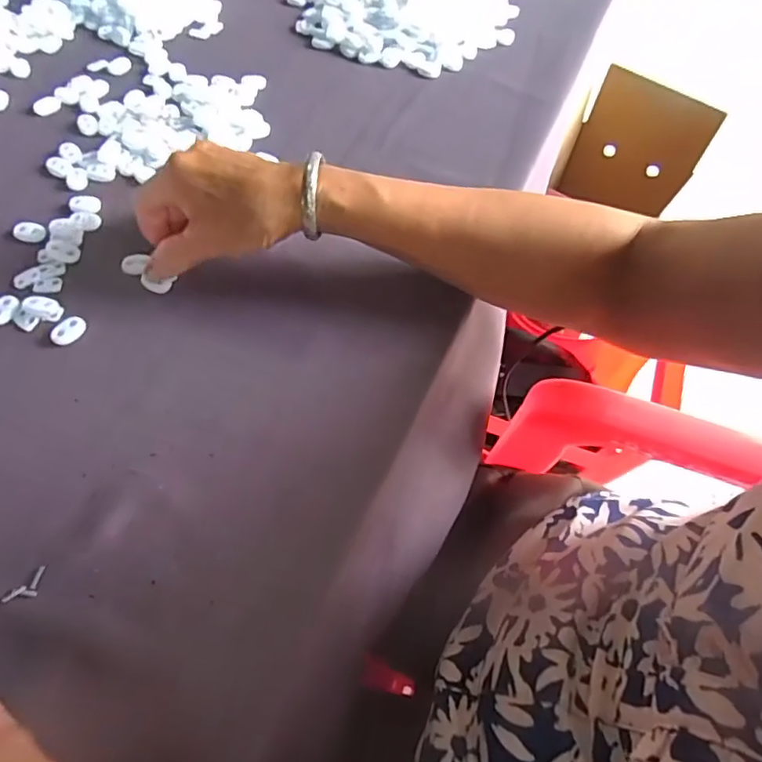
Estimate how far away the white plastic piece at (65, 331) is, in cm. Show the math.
Edge pixels: (51, 342), (84, 320)
Physical size ≈ 2.6 cm
Size in pixels = sqrt((84 - 51)^2 + (342 - 320)^2) = 40 px
Focal length ≈ 560 px
Distance = focal length * physical size / size in pixels = 560 * 2.6 / 40 = 36.4 cm
